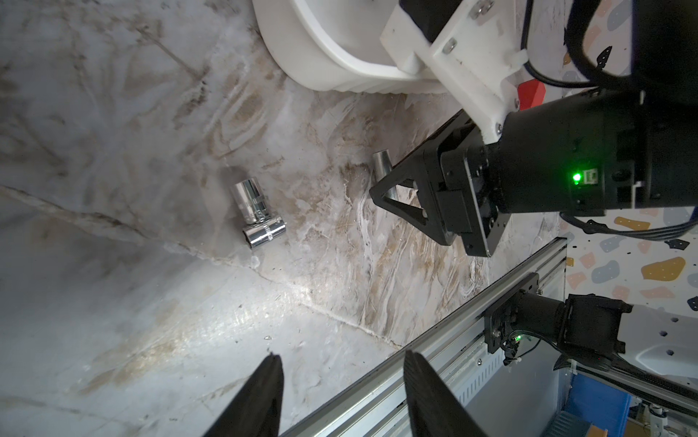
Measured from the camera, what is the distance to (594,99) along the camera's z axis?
0.365 feet

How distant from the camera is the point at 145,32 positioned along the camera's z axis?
131 millimetres

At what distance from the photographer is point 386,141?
236 millimetres

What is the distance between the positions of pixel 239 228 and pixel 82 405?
0.115 metres

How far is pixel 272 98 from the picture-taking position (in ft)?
0.563

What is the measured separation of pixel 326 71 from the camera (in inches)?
5.63

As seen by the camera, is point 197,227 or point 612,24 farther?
point 612,24

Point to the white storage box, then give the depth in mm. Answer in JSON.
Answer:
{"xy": [321, 56], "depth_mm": 130}

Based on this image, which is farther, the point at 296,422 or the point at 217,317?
the point at 296,422

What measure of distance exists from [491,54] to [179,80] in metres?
0.172

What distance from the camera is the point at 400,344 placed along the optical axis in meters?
0.271

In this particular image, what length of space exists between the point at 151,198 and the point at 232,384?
0.410 ft

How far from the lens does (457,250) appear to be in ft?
1.063

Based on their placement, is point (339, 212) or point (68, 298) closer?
point (68, 298)

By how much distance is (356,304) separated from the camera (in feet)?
0.753

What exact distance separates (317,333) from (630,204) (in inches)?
7.92

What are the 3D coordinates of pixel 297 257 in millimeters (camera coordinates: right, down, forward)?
(-37, 22, 191)

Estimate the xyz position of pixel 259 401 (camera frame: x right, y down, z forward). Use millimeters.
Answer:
(-25, 47, 71)
